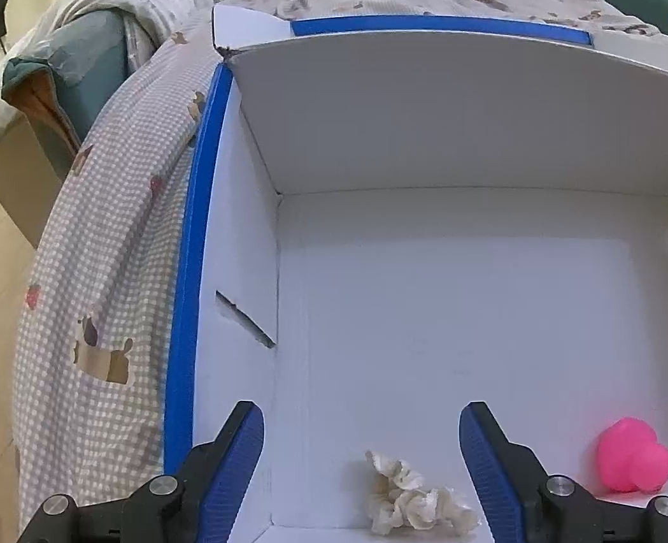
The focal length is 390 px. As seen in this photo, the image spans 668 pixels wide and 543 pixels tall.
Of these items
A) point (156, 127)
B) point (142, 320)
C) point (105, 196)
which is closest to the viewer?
point (142, 320)

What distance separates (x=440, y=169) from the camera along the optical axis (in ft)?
0.790

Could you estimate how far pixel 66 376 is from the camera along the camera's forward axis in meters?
0.238

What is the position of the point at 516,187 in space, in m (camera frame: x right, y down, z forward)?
(0.127, -0.061, 0.251)

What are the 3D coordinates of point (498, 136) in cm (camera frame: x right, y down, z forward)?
(9.6, -8.2, 21.0)

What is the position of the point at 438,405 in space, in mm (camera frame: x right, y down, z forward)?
(58, 74, 203)

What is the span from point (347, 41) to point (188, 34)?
0.506 m

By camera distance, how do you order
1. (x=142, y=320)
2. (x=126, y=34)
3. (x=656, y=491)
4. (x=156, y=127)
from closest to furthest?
(x=656, y=491), (x=142, y=320), (x=156, y=127), (x=126, y=34)

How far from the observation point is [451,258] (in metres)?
0.237

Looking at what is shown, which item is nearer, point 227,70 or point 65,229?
point 227,70

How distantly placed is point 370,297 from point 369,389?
55 mm

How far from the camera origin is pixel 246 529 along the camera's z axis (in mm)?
153

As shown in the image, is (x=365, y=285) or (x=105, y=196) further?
(x=105, y=196)

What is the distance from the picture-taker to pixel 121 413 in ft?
0.743

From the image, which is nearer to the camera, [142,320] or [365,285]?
[365,285]

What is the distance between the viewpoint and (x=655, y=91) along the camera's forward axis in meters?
0.152

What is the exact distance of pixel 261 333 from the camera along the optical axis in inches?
8.09

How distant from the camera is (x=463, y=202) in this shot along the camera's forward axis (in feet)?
0.827

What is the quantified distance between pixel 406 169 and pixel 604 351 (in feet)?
0.569

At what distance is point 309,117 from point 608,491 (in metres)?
0.277

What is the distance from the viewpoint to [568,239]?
0.763 ft

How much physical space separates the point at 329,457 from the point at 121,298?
7.93 inches
